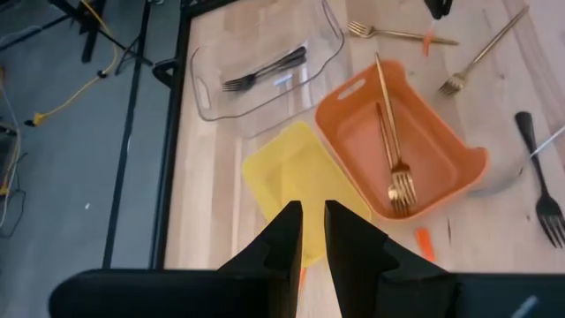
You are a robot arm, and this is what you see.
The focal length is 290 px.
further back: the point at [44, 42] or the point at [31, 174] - The point at [44, 42]
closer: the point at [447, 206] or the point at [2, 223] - The point at [447, 206]
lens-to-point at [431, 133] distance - 42 cm
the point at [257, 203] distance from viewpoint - 50 cm
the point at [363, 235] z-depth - 8 cm
